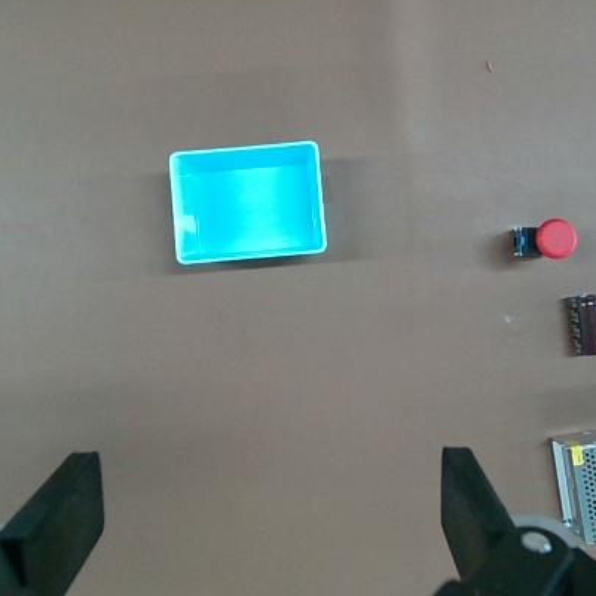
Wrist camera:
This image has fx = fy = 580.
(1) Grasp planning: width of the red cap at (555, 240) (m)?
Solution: Just about 0.039 meters.
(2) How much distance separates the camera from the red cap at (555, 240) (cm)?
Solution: 54.4 centimeters or so.
